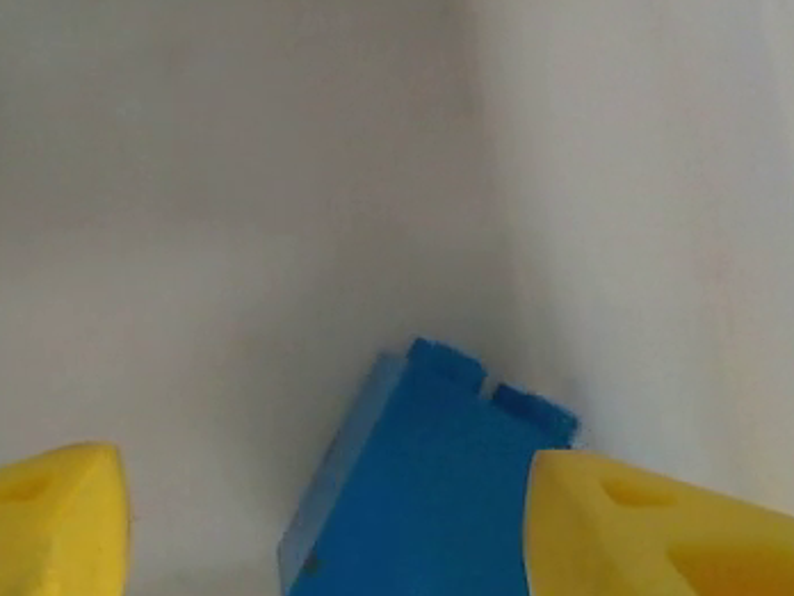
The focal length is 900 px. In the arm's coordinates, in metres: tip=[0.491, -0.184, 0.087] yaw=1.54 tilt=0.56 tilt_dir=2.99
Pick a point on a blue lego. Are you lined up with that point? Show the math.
Blue lego: pixel (404, 540)
Where the gripper would land: (299, 394)
Error right in the image ≈ 0.012 m
Error up in the image ≈ -0.014 m
Image right, in the arm's axes = (cos(yaw), sin(yaw)) = (cos(1.54), sin(1.54)) = (0.031, 1.000)
Image up, in the arm's axes = (-sin(yaw), cos(yaw)) = (-1.000, 0.031)
Move = error right * image right + error up * image up = 0.012 * (0.031, 1.000) + (-0.014) * (-1.000, 0.031) = (0.014, 0.012) m
Target = tip + move = (0.491, -0.184) + (0.014, 0.012) = (0.505, -0.172) m
Length of the move = sqrt(0.014^2 + 0.012^2) = 0.018 m
Lined up (within 0.02 m)? 0.018 < 0.02, so yes
